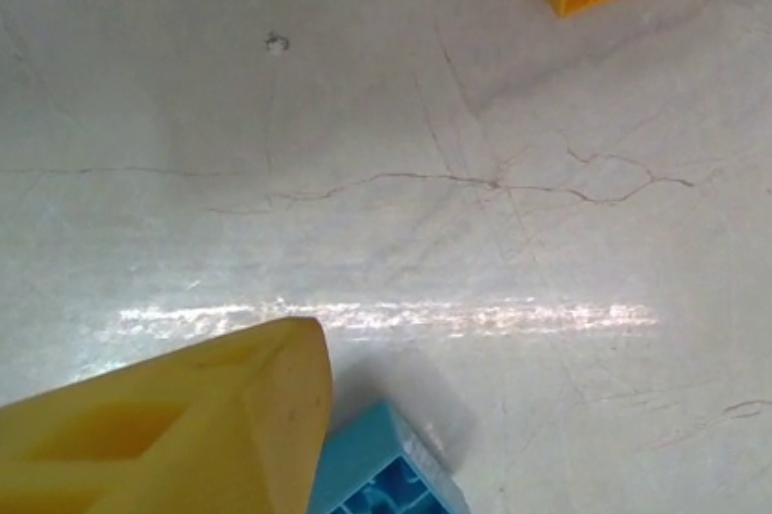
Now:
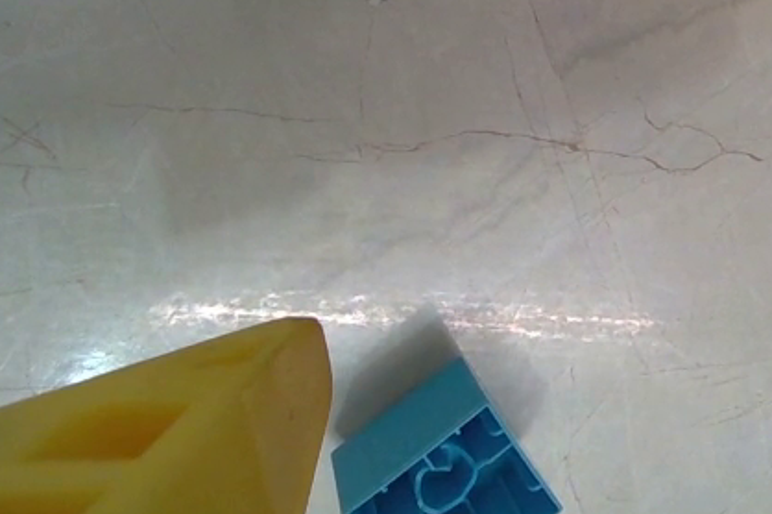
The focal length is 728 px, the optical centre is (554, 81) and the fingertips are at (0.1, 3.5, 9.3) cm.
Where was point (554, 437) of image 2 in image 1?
[489, 470]
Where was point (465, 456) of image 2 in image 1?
[388, 500]
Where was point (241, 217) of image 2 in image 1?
[149, 274]
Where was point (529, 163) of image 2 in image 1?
[447, 203]
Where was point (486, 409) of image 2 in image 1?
[400, 458]
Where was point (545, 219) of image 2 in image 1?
[468, 257]
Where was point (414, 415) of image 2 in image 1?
[333, 461]
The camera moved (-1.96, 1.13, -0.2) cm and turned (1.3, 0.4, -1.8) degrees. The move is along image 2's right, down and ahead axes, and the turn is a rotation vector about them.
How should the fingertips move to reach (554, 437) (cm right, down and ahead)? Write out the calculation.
Same point in image 1: (489, 470)
Lens distortion: small
Corrected for the turn = (489, 470) rotated by (-1.3, -0.4, 1.8) degrees = (470, 489)
Disparity in x = 470 - 554 = -84 px
Pixels from centre = 470 - 554 = -84 px
Depth = (focal length * move right - pixels from centre * move ahead) / disparity = (728 * (-1.96) - (-84) * (-0.2)) / (-84) = (-1426.88 - 16.8) / (-84) = -1443.68 / (-84) = 17.2 cm
Right of the camera = (x - centre x) * depth / focal length = (554 - 554) * 17.2 / 728 = 0.0 cm
Down from the camera = (y - centre y) * depth / focal length = (437 - 81) * 17.2 / 728 = 8.4 cm
From the fingertips = (right, down, depth) - fingertips = (0.0, 8.4, 17.2) - (0.1, 3.5, 9.3) = (-0.1, 4.9, 7.9) cm
Between the fingers? no
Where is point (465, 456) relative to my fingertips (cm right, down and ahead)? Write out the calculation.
Same point in image 1: (388, 500)
Lens distortion: small
Corrected for the turn = (388, 500) rotated by (-1.3, -0.4, 1.8) degrees = (367, 517)
Disparity in x = 367 - 465 = -98 px
Pixels from centre = 367 - 554 = -187 px
Depth = (focal length * move right - pixels from centre * move ahead) / disparity = (728 * (-1.96) - (-187) * (-0.2)) / (-98) = (-1426.88 - 37.4) / (-98) = -1464.28 / (-98) = 14.9 cm
Right of the camera = (x - centre x) * depth / focal length = (465 - 554) * 14.9 / 728 = -1.8 cm
Down from the camera = (y - centre y) * depth / focal length = (456 - 81) * 14.9 / 728 = 7.7 cm
From the fingertips = (right, down, depth) - fingertips = (-1.8, 7.7, 14.9) - (0.1, 3.5, 9.3) = (-1.9, 4.2, 5.6) cm
Between the fingers? no
